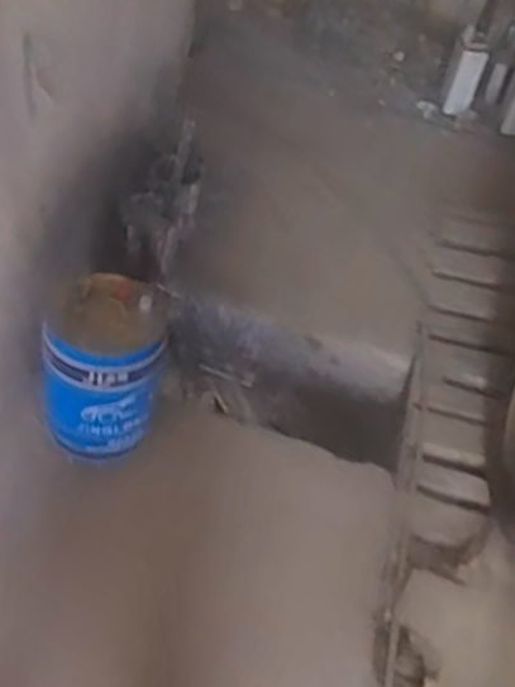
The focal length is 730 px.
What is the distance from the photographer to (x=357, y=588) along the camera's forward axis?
158.6 cm

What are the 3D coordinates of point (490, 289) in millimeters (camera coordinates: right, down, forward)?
(652, -145, 2275)

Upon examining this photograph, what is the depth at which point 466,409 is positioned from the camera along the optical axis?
79.88 inches

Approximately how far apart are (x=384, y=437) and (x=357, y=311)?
1.246 feet

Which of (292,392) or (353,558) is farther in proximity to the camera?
(292,392)

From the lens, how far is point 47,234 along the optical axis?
1.623 m

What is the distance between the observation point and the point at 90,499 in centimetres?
157.7

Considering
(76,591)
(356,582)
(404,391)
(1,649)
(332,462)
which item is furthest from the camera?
(404,391)

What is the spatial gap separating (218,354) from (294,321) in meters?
0.242

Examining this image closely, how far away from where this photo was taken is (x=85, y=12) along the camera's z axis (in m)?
1.567

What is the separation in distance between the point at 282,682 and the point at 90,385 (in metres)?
0.700

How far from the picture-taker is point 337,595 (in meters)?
1.567

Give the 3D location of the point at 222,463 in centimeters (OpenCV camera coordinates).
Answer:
(-8.9, 29.0, 173.6)

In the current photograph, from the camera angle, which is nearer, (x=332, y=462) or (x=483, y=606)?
(x=483, y=606)

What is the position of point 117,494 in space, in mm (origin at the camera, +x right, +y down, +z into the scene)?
(-316, 341, 1597)

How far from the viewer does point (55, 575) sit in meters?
1.459

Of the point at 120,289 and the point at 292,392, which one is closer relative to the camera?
the point at 120,289

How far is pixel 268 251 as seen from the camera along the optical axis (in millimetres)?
2262

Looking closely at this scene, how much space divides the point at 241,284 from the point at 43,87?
3.060 feet

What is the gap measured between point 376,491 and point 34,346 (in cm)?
88.1

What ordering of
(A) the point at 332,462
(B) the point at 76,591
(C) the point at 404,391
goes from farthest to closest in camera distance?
1. (C) the point at 404,391
2. (A) the point at 332,462
3. (B) the point at 76,591

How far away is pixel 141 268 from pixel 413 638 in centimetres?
115.7

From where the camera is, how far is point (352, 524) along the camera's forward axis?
1700 millimetres
